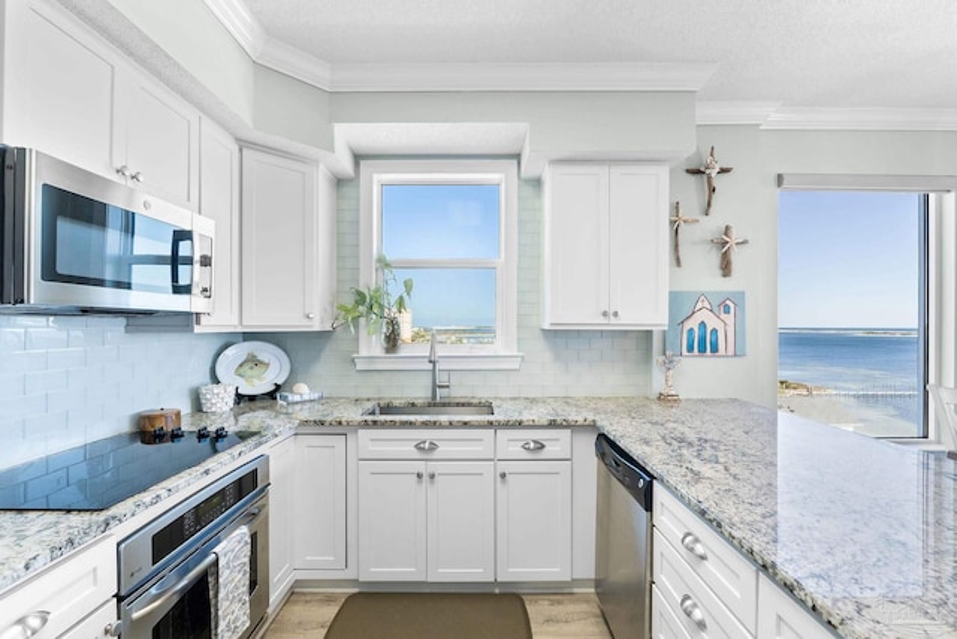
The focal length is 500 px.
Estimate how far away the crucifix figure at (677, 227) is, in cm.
298.0
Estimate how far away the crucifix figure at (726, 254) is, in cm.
298.0
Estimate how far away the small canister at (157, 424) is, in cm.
204.7
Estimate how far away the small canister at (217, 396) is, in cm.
252.3
